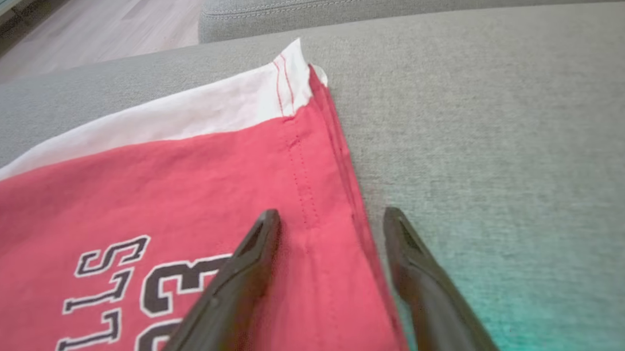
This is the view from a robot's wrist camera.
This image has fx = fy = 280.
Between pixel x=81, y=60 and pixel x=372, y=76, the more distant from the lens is pixel x=81, y=60.
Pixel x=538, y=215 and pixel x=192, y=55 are 24.8 cm apart.
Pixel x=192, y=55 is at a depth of 23.3 cm.
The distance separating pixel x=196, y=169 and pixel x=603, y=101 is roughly 17.8 cm.
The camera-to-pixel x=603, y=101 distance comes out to 11.5 cm.
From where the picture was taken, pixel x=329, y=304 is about 8.0 cm away.
